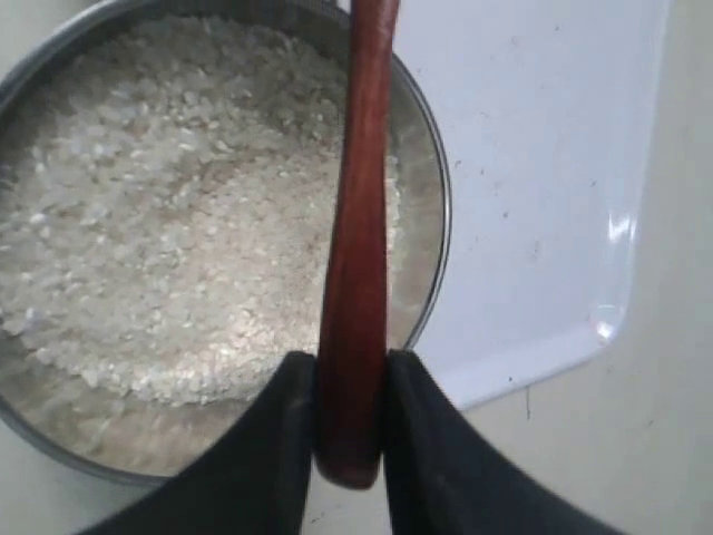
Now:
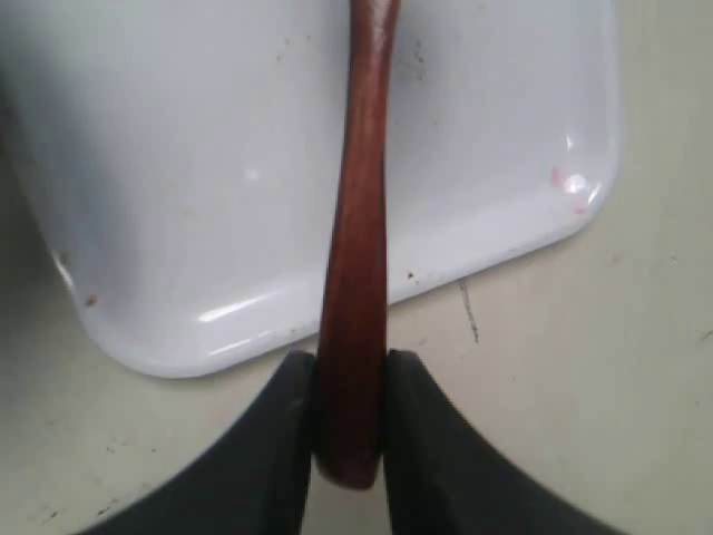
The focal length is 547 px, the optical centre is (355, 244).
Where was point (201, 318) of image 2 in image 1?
hidden
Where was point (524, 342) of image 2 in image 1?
[554, 423]
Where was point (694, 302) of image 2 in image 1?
[649, 402]
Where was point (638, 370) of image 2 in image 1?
[612, 445]
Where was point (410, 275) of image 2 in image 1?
[510, 379]
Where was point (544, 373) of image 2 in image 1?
[561, 444]
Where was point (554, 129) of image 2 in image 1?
[593, 293]
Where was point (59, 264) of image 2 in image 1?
hidden
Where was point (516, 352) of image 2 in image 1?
[549, 430]
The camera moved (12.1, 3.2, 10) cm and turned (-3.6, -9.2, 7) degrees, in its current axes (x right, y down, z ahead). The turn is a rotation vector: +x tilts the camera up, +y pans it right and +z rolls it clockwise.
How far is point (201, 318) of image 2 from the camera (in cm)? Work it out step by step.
Match in image 1: hidden, so can't triangulate
Depth by eye ≈ 17.0 cm
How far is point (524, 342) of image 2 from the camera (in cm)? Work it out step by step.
Match in image 1: (554, 423)
Lens distortion: small
With the camera's turn undone = (554, 423) rotated by (3.6, 9.2, -7) degrees = (676, 366)
Parallax in x = 676 − 524 = 152 px
Pixels from centre = 676 − 355 = 321 px
Depth = (focal length × move right − pixels from centre × move ahead) / parallax = (547 × 12.1 − 321 × 10) / 152 = (6618.7 − 3210) / 152 = 3408.7 / 152 = 22.4 cm
